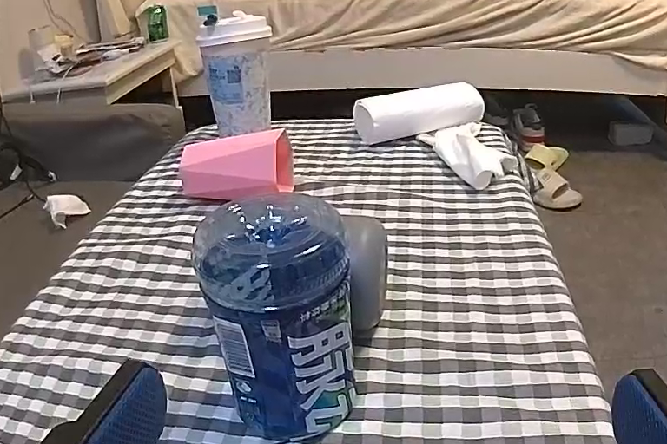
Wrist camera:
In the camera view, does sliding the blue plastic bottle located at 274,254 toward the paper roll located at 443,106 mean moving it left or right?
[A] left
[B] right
[B] right
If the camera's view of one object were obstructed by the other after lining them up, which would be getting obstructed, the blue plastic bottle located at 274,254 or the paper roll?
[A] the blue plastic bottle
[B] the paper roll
[B] the paper roll
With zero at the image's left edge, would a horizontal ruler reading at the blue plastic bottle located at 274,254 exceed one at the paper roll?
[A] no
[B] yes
[A] no
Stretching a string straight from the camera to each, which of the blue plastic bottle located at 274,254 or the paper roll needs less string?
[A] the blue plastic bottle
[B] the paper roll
[A] the blue plastic bottle
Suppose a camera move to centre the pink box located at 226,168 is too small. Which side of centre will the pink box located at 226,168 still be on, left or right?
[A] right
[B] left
[B] left
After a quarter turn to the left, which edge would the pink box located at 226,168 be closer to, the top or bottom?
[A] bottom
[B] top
[A] bottom
